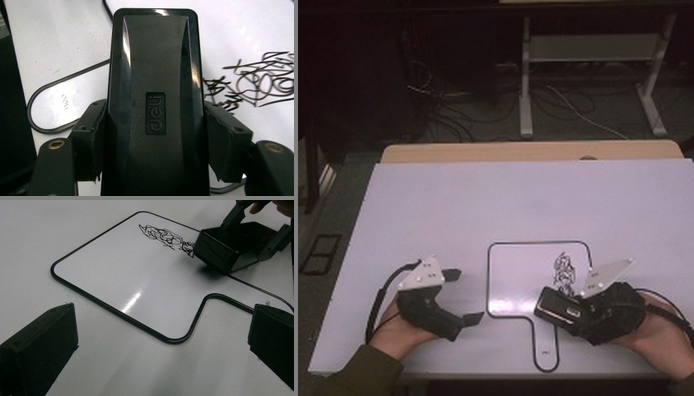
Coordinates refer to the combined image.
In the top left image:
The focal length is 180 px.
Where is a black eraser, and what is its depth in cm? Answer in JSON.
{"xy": [154, 103], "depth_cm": 7.7}
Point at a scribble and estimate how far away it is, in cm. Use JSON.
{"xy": [265, 82], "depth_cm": 13.7}
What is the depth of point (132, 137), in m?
0.074
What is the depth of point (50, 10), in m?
0.182
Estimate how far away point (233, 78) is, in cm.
14.0
